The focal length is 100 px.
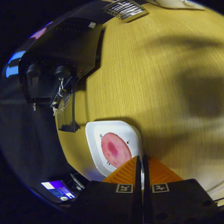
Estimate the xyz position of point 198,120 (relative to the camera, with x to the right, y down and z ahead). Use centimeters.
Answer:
(9.8, 1.2, 8.3)

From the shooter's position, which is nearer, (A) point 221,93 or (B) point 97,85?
(A) point 221,93

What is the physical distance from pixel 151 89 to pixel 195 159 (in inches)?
5.18

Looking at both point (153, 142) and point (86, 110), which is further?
point (86, 110)

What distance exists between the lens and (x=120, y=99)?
6.69 inches

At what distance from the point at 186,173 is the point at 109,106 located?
0.629 feet

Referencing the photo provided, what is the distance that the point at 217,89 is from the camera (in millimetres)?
62

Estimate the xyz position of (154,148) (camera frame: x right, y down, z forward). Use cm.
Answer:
(6.0, 6.3, 13.0)

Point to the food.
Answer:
(115,150)

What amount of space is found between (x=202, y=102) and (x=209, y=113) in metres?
0.018

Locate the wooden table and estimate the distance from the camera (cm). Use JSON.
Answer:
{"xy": [190, 93], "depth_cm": 8.8}

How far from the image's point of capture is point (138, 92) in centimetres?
14.2

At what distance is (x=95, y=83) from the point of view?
22.5 centimetres

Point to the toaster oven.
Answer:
(63, 59)

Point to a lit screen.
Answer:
(58,190)

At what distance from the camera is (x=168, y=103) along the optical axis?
11.0 centimetres

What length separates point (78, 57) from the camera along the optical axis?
7.19 inches

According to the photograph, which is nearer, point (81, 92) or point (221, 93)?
point (221, 93)

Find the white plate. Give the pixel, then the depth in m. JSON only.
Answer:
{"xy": [94, 137], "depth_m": 0.231}

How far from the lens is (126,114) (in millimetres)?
161

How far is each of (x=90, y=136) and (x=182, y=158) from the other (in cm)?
19.3

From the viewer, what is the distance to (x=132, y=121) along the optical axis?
0.507ft
